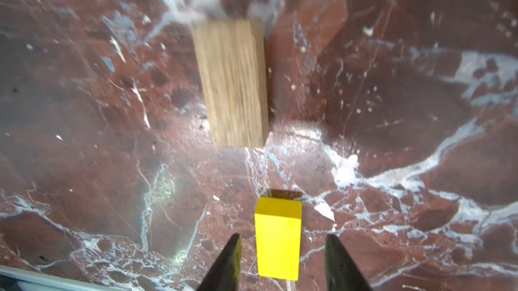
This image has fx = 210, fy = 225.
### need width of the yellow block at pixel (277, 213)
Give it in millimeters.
29 mm.

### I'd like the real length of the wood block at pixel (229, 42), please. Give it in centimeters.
5.8 cm.

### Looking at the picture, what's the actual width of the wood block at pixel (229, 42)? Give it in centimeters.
3.1 cm.

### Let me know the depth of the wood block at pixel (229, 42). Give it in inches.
3.7 in.

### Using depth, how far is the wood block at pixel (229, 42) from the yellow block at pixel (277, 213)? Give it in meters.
0.099 m.

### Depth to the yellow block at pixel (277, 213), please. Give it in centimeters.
13.6 cm.

